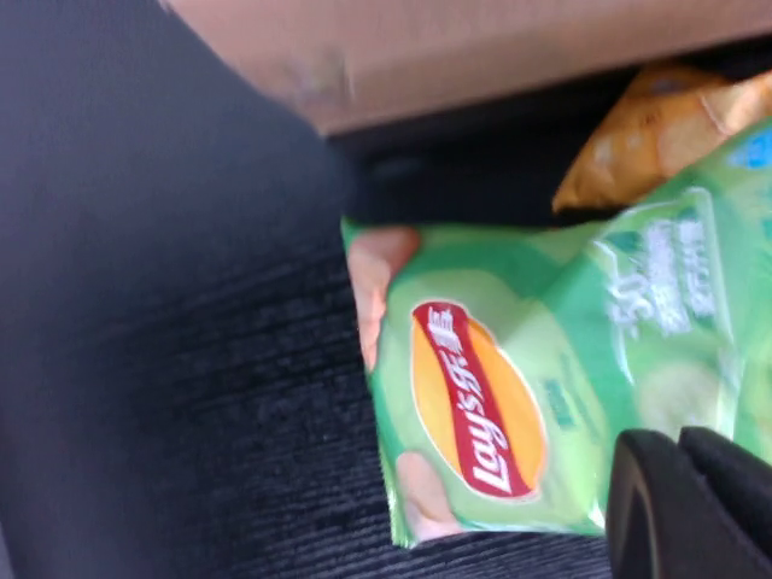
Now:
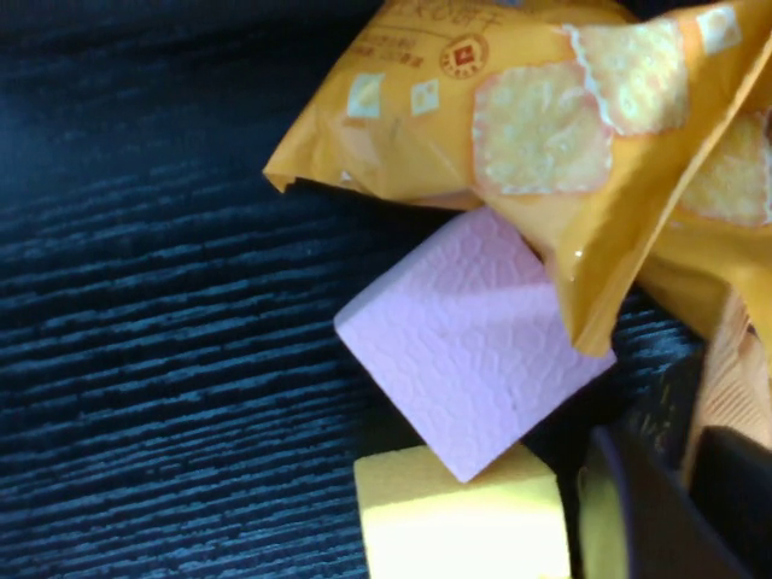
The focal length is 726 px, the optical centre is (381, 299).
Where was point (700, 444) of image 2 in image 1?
on the gripper
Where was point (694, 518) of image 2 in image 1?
on the gripper
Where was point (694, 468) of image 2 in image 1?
on the gripper
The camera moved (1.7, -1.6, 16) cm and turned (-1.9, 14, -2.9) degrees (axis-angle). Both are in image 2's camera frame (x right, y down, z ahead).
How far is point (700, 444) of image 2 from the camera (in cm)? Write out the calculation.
In image 1: it moves with the camera, so can't triangulate
Estimated depth ≈ 11.6 cm
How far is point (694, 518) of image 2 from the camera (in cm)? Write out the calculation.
In image 1: it moves with the camera, so can't triangulate
Estimated depth ≈ 8.3 cm
